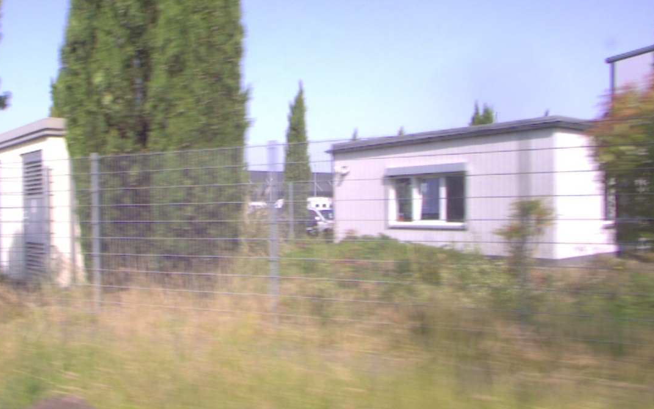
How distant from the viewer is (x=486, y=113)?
1203 inches

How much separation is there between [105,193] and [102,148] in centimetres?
61

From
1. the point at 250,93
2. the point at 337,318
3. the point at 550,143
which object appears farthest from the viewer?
the point at 550,143

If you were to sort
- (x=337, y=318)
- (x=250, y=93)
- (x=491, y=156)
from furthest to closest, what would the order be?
(x=491, y=156) > (x=250, y=93) > (x=337, y=318)

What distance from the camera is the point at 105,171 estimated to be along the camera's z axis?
795cm

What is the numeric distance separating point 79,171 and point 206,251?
2179 millimetres

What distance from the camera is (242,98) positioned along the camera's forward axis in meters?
8.25

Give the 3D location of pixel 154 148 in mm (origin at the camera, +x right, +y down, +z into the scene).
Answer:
(-2343, -740, 7897)

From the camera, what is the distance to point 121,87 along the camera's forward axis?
26.2ft

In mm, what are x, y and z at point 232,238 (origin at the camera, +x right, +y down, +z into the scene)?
(-1309, 452, 8120)

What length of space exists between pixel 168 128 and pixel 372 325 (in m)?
3.72

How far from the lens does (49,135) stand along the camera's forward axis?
30.0 ft

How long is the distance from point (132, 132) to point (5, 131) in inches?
157

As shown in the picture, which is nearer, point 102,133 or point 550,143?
point 102,133

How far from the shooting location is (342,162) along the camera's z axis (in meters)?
17.1

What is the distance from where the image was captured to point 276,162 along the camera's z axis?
6625 mm

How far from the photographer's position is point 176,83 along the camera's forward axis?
7794mm

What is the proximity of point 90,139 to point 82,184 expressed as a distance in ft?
2.03

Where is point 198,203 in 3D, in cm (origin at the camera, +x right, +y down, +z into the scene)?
(-168, -2, 768)

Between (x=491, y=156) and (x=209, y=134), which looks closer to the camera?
(x=209, y=134)

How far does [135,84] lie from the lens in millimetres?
8177

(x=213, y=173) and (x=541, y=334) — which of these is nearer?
(x=541, y=334)

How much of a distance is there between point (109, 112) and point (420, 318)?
476 cm
